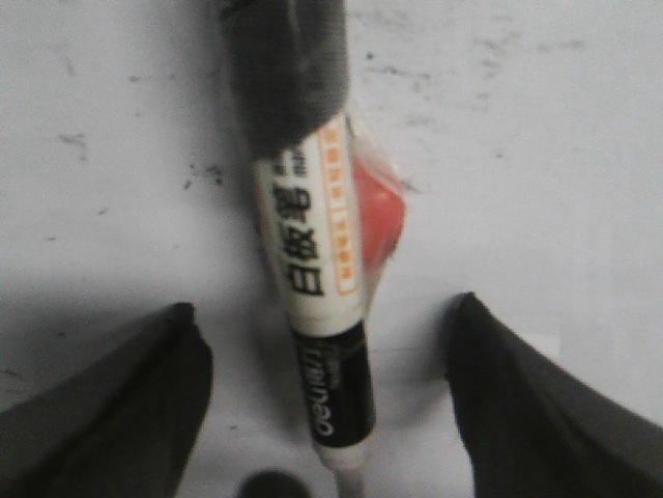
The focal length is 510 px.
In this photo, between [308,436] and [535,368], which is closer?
[535,368]

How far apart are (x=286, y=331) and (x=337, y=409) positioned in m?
0.031

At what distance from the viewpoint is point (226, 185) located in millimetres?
112

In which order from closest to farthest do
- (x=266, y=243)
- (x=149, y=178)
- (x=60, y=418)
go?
(x=60, y=418)
(x=266, y=243)
(x=149, y=178)

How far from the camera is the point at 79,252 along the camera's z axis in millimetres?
123

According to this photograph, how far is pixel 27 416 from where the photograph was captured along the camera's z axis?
0.070 meters

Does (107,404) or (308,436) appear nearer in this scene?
(107,404)

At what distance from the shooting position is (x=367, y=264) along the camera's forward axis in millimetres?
101

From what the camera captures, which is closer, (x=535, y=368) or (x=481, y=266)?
(x=535, y=368)

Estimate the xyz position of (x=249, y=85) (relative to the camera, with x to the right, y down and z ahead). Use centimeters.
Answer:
(-1.2, -2.1, 7.5)

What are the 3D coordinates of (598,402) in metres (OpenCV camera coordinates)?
(0.040, 0.027, 0.078)

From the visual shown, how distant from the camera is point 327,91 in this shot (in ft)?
0.246

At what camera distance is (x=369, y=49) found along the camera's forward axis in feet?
0.331

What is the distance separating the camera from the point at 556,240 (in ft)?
0.387

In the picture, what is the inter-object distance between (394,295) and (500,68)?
58 millimetres

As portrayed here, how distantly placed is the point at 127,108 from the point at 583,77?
9.3 centimetres

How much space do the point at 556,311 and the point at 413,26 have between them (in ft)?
0.252

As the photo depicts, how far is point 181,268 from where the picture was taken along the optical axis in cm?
12.3

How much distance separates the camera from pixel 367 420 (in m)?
0.106

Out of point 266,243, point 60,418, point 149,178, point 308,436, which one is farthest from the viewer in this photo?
point 308,436

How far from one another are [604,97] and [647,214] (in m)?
0.030

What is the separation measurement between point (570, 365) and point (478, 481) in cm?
4.5

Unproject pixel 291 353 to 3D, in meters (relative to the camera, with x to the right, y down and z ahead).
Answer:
(-0.011, 0.033, 0.131)
